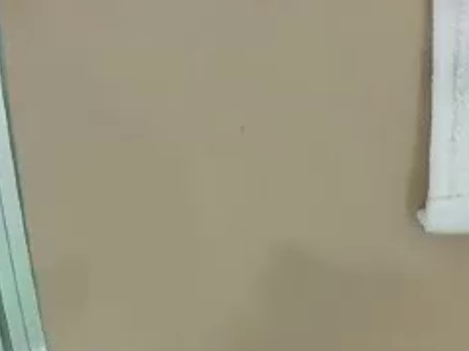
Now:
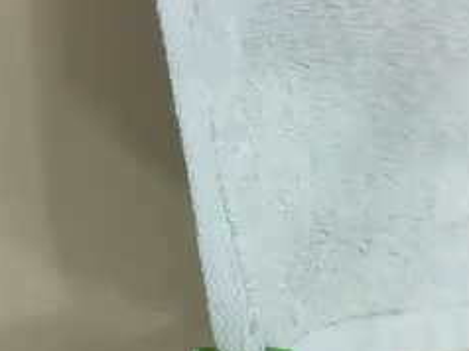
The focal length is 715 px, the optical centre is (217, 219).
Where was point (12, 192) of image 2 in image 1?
[369, 97]
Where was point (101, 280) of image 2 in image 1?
[423, 164]
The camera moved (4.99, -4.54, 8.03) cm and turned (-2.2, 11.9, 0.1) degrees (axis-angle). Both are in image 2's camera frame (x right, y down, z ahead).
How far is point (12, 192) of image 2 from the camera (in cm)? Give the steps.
Same point in image 1: (369, 97)
Lens distortion: too large to triangulate
Estimated depth ≈ 16.4 cm
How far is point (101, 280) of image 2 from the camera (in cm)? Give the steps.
Same point in image 1: (423, 164)
Lens distortion: too large to triangulate
Estimated depth ≈ 17.7 cm
